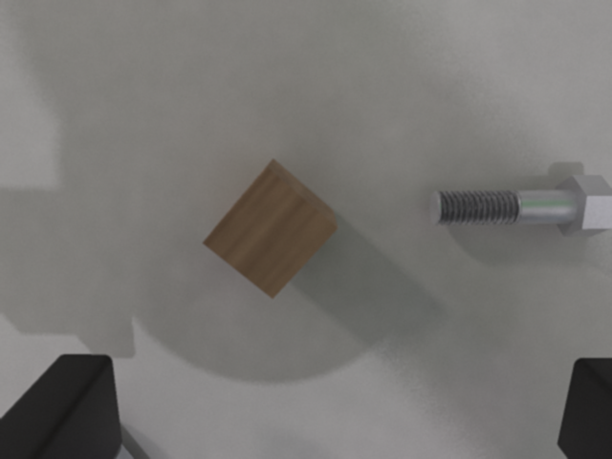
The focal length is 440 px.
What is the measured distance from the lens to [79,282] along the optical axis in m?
0.112

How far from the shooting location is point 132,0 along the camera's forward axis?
0.096 m

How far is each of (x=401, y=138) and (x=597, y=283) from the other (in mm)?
63

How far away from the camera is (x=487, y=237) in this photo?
0.359 feet

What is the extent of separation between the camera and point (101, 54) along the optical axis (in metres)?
0.099

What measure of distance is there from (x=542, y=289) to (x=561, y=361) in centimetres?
2.2

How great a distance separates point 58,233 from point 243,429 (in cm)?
7.2

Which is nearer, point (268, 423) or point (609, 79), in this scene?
point (609, 79)

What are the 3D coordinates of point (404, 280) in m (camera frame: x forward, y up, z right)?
(0.112, -0.013, 0.025)

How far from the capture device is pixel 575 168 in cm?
10.5

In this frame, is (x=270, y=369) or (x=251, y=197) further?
(x=270, y=369)

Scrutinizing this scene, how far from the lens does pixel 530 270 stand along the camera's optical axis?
112mm

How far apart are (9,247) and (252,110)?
0.230 feet

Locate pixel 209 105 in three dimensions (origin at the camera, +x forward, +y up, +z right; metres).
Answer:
(0.101, 0.028, -0.022)

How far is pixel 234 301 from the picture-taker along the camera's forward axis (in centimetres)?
11.4

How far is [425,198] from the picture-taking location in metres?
0.107
